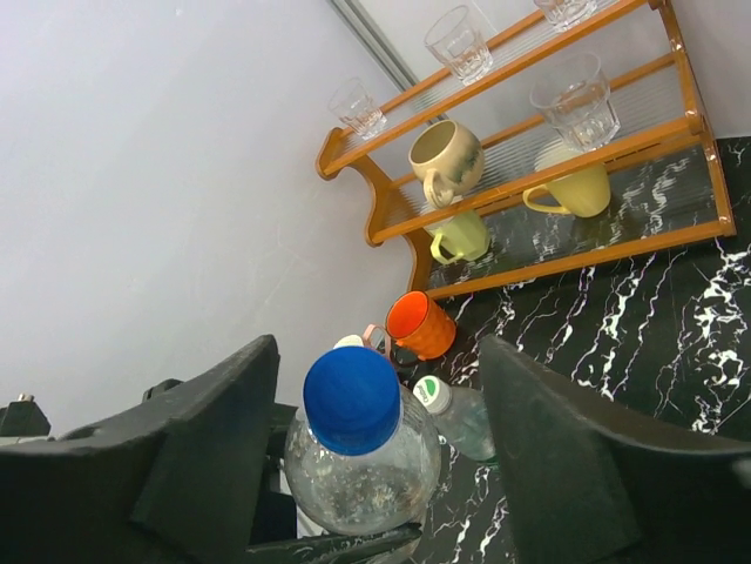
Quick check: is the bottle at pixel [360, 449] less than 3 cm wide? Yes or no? No
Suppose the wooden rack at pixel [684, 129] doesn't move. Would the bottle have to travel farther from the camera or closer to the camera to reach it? farther
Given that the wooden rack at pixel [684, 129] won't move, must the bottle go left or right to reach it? right
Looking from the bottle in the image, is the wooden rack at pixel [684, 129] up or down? up
